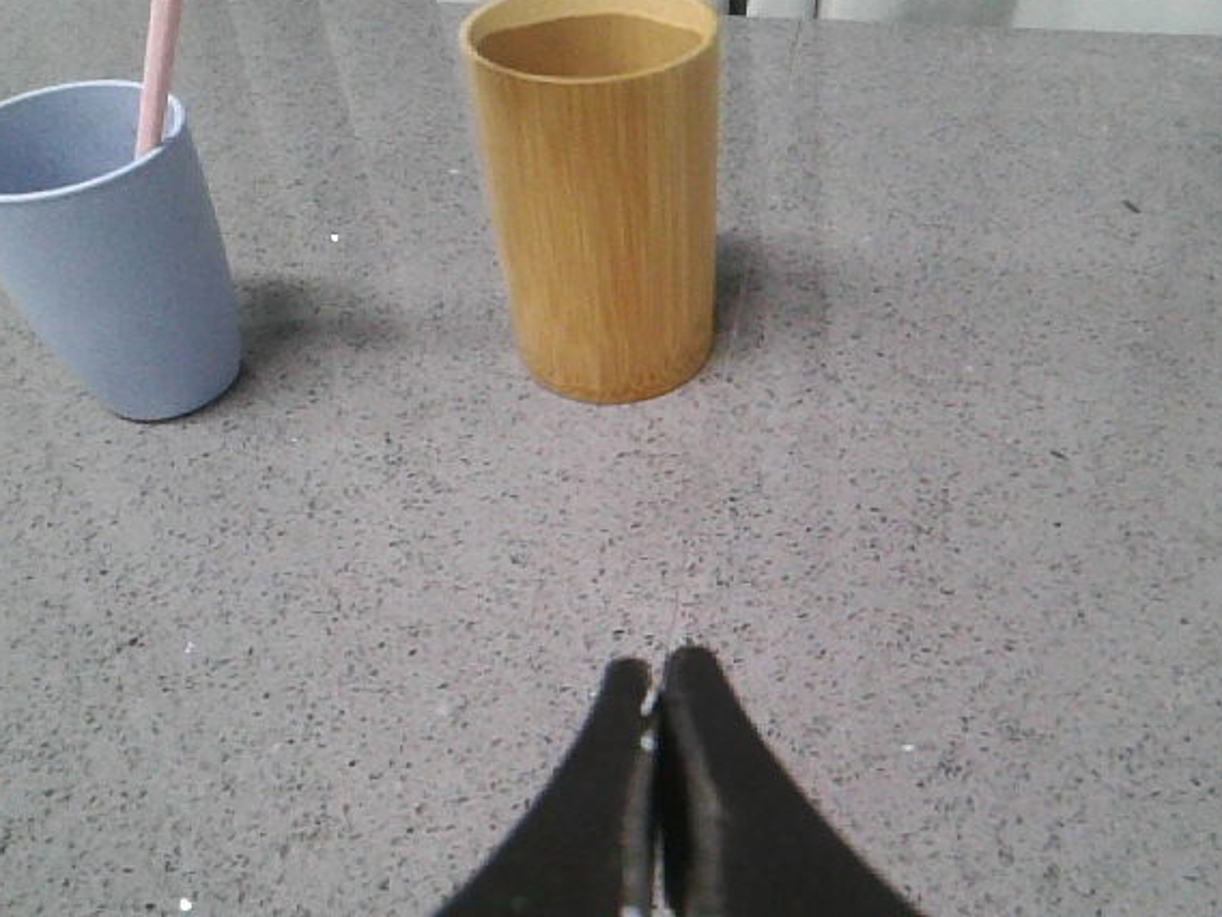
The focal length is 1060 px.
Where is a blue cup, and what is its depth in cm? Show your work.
Location: (97, 237)
Edges: (55, 87), (148, 419)
Size in pixels = √((148 - 55)² + (419 - 87)²) = 345 px
Physical size ≈ 11.8 cm
Depth = focal length · physical size / size in pixels = 1060 · 11.8 / 345 = 36.3 cm
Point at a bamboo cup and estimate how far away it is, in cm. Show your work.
Location: (624, 334)
Edges: (489, 189), (715, 189)
Size in pixels = 715 - 489 = 226 px
Physical size ≈ 7.6 cm
Depth = focal length · physical size / size in pixels = 1060 · 7.6 / 226 = 35.6 cm
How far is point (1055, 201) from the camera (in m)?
0.490
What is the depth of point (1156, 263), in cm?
45.2
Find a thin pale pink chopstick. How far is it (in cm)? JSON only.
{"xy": [155, 82], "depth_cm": 32.8}
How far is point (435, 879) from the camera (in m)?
0.270
